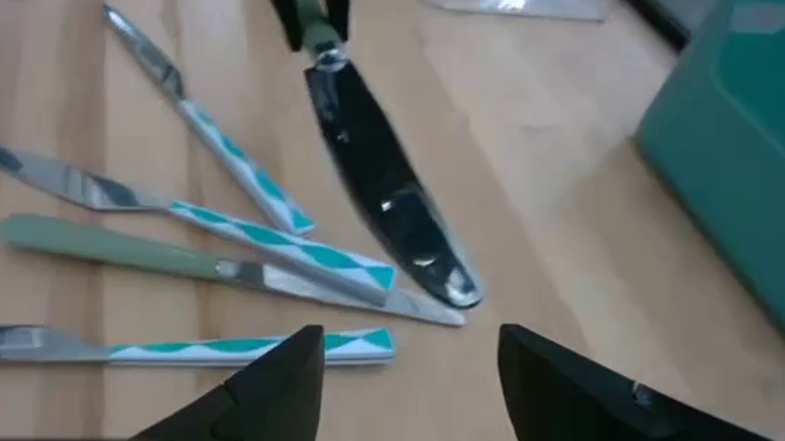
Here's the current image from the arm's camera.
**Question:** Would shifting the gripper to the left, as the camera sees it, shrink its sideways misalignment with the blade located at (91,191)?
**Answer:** yes

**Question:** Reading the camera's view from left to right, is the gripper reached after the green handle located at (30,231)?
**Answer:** yes

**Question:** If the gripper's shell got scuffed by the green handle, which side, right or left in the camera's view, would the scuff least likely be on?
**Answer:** right

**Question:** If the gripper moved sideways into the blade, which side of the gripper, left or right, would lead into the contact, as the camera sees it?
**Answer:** left

